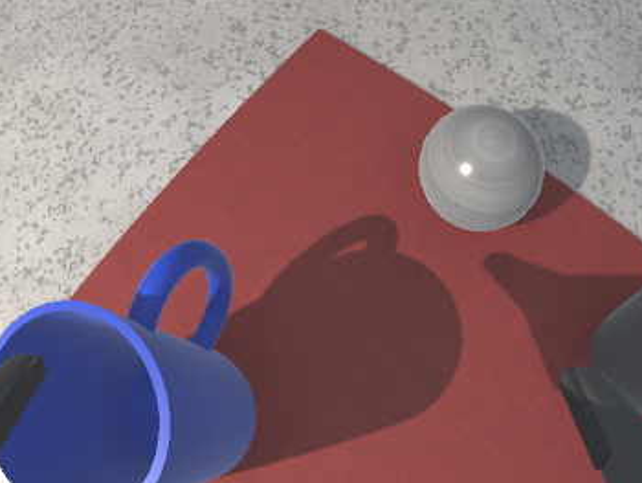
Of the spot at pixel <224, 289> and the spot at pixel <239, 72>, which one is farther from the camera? the spot at pixel <239, 72>
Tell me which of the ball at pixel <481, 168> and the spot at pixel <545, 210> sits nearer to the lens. That would be the ball at pixel <481, 168>.
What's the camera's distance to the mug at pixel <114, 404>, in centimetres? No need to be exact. That's 22 cm.
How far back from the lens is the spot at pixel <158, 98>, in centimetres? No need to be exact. It's about 29 cm away.
